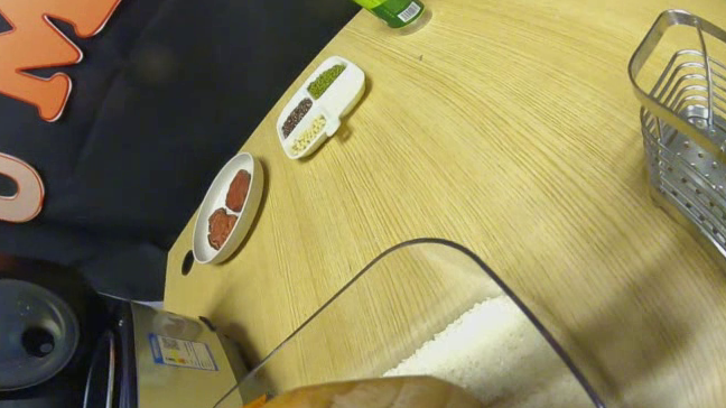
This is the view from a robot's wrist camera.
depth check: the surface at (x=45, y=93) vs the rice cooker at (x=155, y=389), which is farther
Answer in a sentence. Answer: Of the pair the surface at (x=45, y=93) and the rice cooker at (x=155, y=389), the one farther out is the surface at (x=45, y=93).
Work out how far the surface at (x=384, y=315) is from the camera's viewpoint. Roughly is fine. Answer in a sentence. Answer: By my estimate, the surface at (x=384, y=315) is 268 mm from the camera.
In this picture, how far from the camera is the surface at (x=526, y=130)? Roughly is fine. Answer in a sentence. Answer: In camera coordinates, the surface at (x=526, y=130) has a depth of 248 mm.
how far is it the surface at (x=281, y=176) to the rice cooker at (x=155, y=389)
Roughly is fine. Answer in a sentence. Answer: The segment joining the surface at (x=281, y=176) and the rice cooker at (x=155, y=389) has a length of 368 mm.
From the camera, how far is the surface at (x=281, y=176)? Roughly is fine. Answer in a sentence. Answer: Looking through the camera, the surface at (x=281, y=176) is about 503 mm away.
